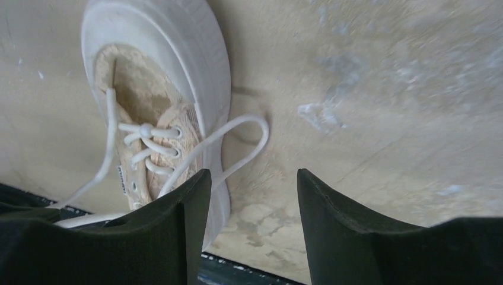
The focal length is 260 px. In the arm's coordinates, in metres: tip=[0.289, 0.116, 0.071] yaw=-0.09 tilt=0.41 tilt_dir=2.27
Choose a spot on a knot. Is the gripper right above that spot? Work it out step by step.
Knot: at (145, 127)
Spot straight below the gripper: (278, 120)
Error right in the image ≈ -0.075 m
Error up in the image ≈ 0.013 m (as if seen from straight overhead; perspective puts the point's pixel below the landing spot)
Image right, in the arm's axes = (cos(yaw), sin(yaw)) = (cos(-0.09), sin(-0.09)) = (0.996, -0.090)
Image up, in the arm's axes = (-sin(yaw), cos(yaw)) = (0.090, 0.996)
Move = error right × image right + error up × image up = -0.075 × (0.996, -0.090) + 0.013 × (0.090, 0.996) = (-0.074, 0.020) m
Target = tip + move = (0.289, 0.116) + (-0.074, 0.020) = (0.215, 0.136) m
Length of the move = √((-0.074)² + 0.020²) = 0.077 m
Lined up (within 0.02 m)? 0.077 ≥ 0.02, so no
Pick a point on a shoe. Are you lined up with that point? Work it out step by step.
Shoe: at (154, 51)
Spot straight below the gripper: (278, 120)
Error right in the image ≈ -0.059 m
Error up in the image ≈ 0.061 m
Image right, in the arm's axes = (cos(yaw), sin(yaw)) = (cos(-0.09), sin(-0.09)) = (0.996, -0.090)
Image up, in the arm's axes = (-sin(yaw), cos(yaw)) = (0.090, 0.996)
Move = error right × image right + error up × image up = -0.059 × (0.996, -0.090) + 0.061 × (0.090, 0.996) = (-0.053, 0.066) m
Target = tip + move = (0.289, 0.116) + (-0.053, 0.066) = (0.236, 0.182) m
Length of the move = √((-0.053)² + 0.066²) = 0.085 m
Lined up (within 0.02 m)? 0.085 ≥ 0.02, so no
